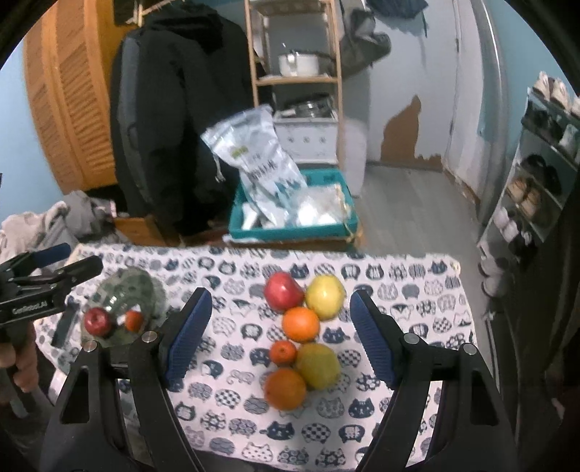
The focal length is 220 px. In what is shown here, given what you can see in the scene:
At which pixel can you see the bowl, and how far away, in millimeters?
[127,291], 465 millimeters

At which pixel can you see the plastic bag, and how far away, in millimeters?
(254, 156), 618 millimeters

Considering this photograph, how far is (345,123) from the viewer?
970 mm

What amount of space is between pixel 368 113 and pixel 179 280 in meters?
1.057

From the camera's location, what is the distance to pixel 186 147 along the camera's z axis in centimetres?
62.1

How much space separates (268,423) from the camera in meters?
0.243

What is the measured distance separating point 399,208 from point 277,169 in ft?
2.788

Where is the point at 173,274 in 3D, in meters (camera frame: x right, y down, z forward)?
(-0.252, 0.092, 0.478)

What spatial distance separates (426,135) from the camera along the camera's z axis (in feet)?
4.282

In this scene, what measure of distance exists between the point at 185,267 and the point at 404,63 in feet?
5.496

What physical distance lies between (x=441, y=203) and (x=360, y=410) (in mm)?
1385

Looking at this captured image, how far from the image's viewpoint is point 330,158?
0.761 meters

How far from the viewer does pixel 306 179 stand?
2.529ft

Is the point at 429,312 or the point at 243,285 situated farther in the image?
the point at 243,285

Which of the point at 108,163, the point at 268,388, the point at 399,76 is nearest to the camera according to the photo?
the point at 268,388

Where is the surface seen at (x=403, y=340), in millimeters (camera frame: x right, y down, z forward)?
(50, 42, 73)

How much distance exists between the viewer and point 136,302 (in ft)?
1.432

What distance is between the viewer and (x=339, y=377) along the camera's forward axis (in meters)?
0.300

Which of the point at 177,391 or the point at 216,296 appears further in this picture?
the point at 216,296

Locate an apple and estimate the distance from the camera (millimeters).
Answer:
(97,321), 341 millimeters
